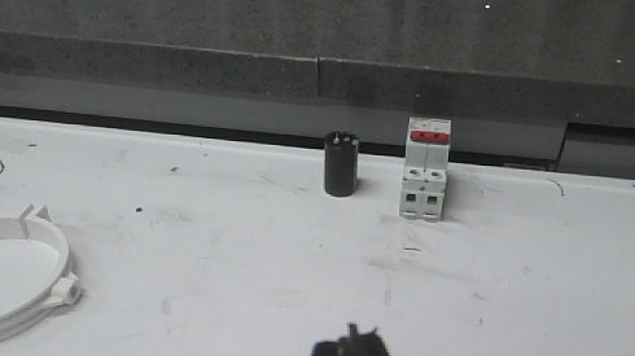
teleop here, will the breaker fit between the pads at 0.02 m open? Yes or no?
No.
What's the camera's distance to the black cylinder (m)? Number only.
0.533
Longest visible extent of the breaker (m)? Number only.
0.084
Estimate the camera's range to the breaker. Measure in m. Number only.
0.509
